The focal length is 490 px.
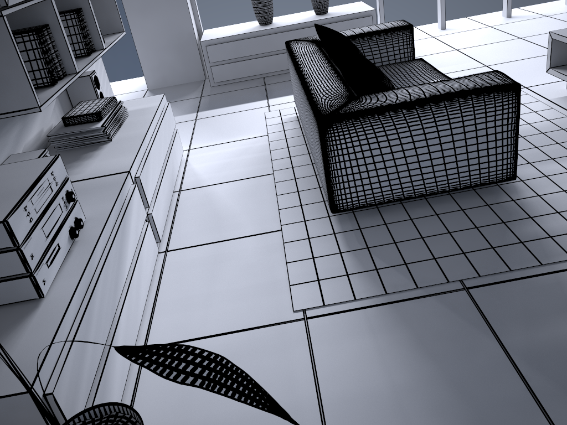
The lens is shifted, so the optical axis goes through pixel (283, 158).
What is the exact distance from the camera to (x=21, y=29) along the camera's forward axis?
237cm

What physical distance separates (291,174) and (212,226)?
596mm

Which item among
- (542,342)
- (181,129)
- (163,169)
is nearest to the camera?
(542,342)

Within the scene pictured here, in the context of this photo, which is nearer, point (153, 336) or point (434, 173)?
point (153, 336)

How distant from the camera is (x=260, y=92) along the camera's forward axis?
4.34 m

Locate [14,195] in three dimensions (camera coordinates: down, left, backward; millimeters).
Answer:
(110, 790, -1434)

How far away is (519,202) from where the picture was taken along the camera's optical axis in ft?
7.31

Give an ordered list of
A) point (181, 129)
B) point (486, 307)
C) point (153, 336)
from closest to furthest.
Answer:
point (486, 307) → point (153, 336) → point (181, 129)

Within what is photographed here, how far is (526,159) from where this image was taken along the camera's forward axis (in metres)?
2.56

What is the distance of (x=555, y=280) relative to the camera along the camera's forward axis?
69.5 inches

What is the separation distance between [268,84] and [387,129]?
2.55 meters

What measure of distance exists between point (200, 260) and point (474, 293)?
3.84ft

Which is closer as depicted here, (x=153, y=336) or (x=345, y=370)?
(x=345, y=370)

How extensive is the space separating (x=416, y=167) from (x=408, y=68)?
1242 mm

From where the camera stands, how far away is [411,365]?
5.07ft

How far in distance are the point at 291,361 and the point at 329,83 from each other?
4.46 ft

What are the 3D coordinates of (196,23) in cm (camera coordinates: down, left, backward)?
(-140, 90, -505)

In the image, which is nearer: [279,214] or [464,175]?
[464,175]

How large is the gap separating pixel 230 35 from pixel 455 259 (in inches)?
129

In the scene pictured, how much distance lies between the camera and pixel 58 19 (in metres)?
2.36

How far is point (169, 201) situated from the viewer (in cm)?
266

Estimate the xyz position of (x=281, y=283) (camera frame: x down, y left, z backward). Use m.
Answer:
(0.51, 0.01, -2.00)

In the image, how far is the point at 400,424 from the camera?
1.38 meters
